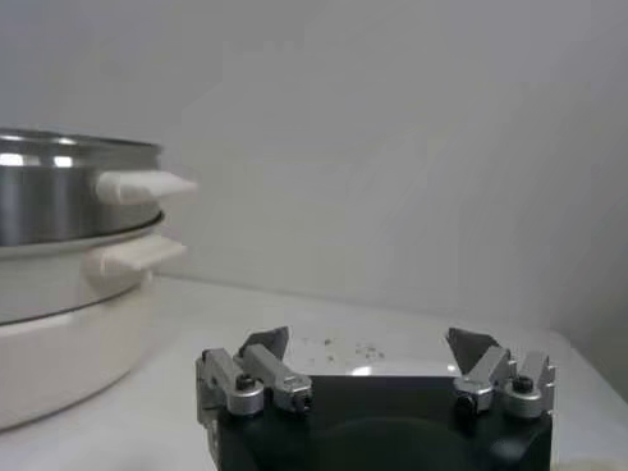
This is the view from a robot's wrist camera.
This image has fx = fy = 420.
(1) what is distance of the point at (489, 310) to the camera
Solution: About 621 millimeters
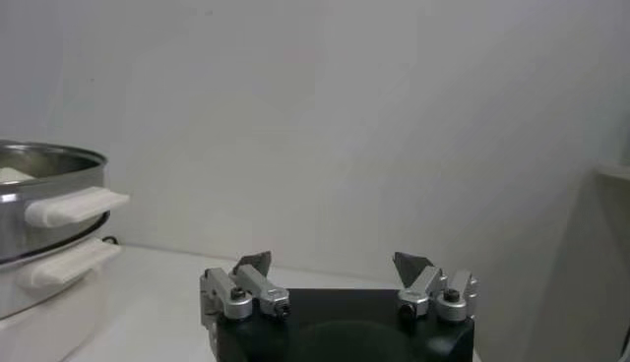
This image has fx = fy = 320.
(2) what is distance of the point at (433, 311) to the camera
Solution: About 152 millimeters
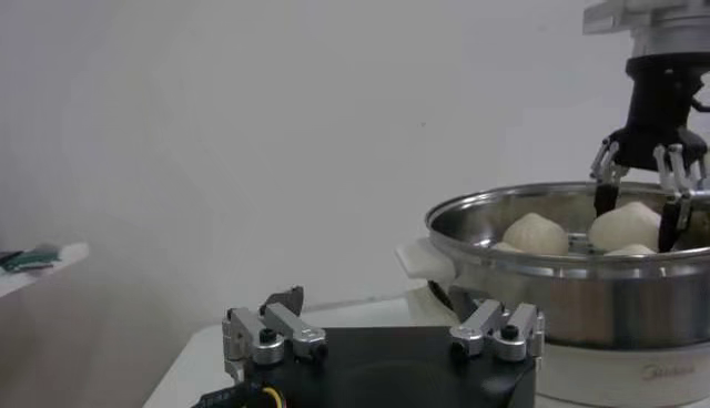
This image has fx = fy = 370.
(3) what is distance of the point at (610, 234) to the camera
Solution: About 395 millimeters
